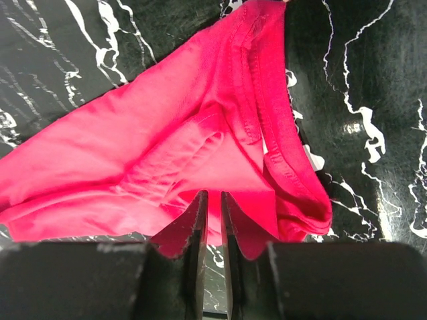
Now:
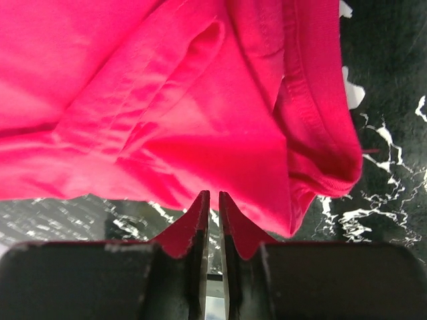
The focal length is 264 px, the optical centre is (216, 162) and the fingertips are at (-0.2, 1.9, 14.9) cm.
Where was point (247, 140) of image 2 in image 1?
[248, 191]
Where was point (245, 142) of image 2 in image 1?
[247, 193]
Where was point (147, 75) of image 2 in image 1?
[182, 152]
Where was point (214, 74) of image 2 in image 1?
[222, 152]
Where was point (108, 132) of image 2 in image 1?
[155, 186]
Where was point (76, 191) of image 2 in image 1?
[125, 229]
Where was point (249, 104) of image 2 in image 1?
[246, 169]
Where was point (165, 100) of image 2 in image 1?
[193, 165]
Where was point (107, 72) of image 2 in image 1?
[157, 149]
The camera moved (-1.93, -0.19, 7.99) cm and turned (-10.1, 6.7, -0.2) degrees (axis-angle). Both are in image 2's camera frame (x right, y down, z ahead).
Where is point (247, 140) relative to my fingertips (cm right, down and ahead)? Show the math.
Match in image 1: (248, 191)
Lens distortion: small
Without the rotation = (248, 191) rotated by (10.1, -6.7, 0.2) degrees = (217, 144)
Disparity in x = 217 - 247 = -30 px
Pixels from centre = 217 - 216 = 1 px
Depth = (focal length · move right - pixels from centre · move ahead) / disparity = (264 · (-1.93) - 1 · 7.99) / (-30) = (-509.52 - 7.99) / (-30) = -517.51 / (-30) = 17.3 cm
Right of the camera = (x - centre x) · depth / focal length = (247 - 216) · 17.3 / 264 = 2.0 cm
Down from the camera = (y - centre y) · depth / focal length = (140 - 162) · 17.3 / 264 = -1.4 cm
Offset = (right, down, depth) - fingertips = (2.0, -1.4, 17.3) - (-0.2, 1.9, 14.9) = (2.2, -3.3, 2.4) cm
Is that point where the fingertips would close? no
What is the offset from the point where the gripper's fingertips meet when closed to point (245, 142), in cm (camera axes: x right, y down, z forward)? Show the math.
Match in image 1: (247, 193)
Lens distortion: small
Without the rotation = (247, 193) rotated by (10.1, -6.7, 0.2) degrees = (216, 146)
Disparity in x = 216 - 245 = -29 px
Pixels from centre = 216 - 216 = 0 px
Depth = (focal length · move right - pixels from centre · move ahead) / disparity = (264 · (-1.93) - 0 · 7.99) / (-29) = (-509.52 - 0) / (-29) = -509.52 / (-29) = 17.6 cm
Right of the camera = (x - centre x) · depth / focal length = (245 - 216) · 17.6 / 264 = 1.9 cm
Down from the camera = (y - centre y) · depth / focal length = (142 - 162) · 17.6 / 264 = -1.3 cm
Offset = (right, down, depth) - fingertips = (1.9, -1.3, 17.6) - (-0.2, 1.9, 14.9) = (2.1, -3.2, 2.7) cm
Is that point where the fingertips would close? no
